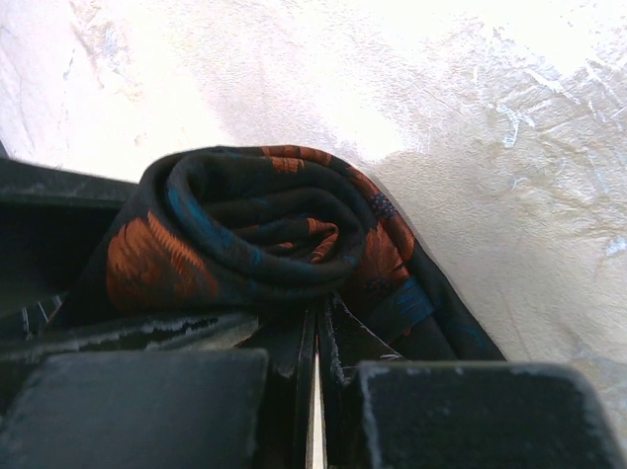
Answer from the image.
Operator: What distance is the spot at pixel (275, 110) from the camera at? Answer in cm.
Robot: about 16.0 cm
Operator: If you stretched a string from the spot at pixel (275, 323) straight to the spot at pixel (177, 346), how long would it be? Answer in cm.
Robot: about 3.1 cm
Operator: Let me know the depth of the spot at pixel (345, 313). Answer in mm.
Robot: about 111 mm
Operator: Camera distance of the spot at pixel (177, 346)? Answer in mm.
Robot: about 72 mm
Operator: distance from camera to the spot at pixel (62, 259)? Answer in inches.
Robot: about 3.3 in
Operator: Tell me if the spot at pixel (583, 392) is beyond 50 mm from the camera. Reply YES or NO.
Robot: NO
